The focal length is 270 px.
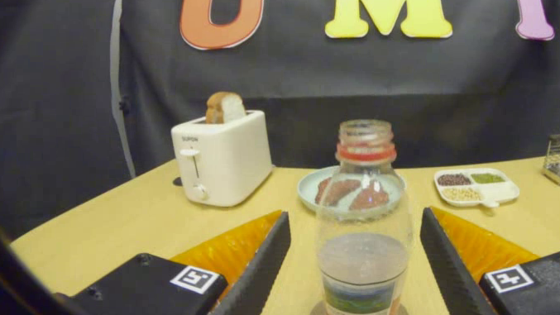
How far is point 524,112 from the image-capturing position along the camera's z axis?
0.52 metres

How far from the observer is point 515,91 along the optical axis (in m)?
0.51

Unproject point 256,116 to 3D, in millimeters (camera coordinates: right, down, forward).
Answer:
(-50, -91, 543)

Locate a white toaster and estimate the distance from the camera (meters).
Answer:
(222,158), 0.437 meters

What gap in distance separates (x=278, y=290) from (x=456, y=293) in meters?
0.22

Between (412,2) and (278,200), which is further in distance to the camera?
(412,2)

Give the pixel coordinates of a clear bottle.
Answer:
(363, 234)

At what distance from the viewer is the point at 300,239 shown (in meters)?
0.35

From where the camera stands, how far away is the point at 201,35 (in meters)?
0.69

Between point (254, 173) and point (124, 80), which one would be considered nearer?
point (254, 173)

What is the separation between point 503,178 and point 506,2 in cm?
59.5

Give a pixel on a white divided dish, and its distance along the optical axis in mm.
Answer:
(476,186), 386 mm

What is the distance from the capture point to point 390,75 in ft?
1.93

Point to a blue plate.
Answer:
[313, 186]

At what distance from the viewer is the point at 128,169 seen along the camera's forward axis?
0.87 meters

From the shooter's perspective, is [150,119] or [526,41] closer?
[526,41]

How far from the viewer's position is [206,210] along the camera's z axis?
44.4 cm

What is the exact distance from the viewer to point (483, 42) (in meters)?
0.50

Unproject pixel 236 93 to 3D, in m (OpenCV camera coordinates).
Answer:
(-0.120, -0.190, 0.701)

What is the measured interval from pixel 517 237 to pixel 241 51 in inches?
29.43

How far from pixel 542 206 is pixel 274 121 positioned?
24.71 inches
